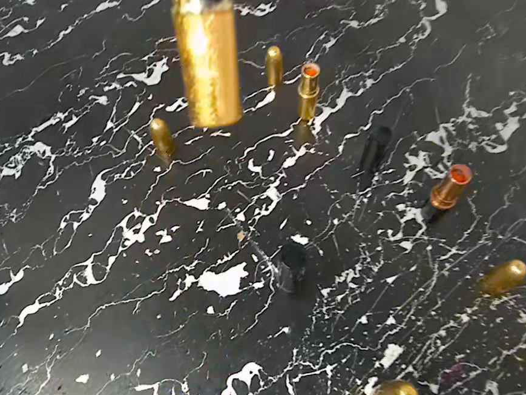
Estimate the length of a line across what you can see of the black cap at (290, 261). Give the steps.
Actual span: about 3.7 cm
Opposite edges: (287, 292), (293, 243)
Span in pixels = sqrt((293 - 287)^2 + (292 - 243)^2) = 49 px
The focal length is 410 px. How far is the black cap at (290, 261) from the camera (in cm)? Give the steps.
Depth = focal length * actual span / span in pixels = 410 * 3.7 / 49 = 31.0 cm
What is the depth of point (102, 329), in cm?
34.0
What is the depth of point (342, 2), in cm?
48.3
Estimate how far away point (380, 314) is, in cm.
33.3
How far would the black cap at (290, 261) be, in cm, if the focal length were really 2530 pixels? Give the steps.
Depth = focal length * actual span / span in pixels = 2530 * 3.7 / 49 = 191.0 cm
